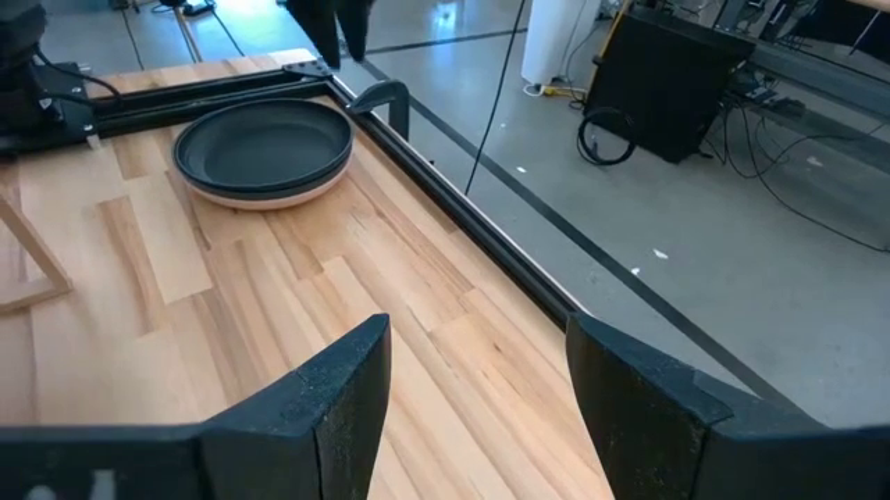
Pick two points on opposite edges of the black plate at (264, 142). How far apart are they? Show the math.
Actual span ~ 19.2 cm
Edge pixels: (173, 154), (351, 154)
Apparent span = 351 - 173 = 178 px
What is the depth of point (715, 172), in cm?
234.7
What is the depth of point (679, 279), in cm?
174.7
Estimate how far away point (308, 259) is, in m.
0.454
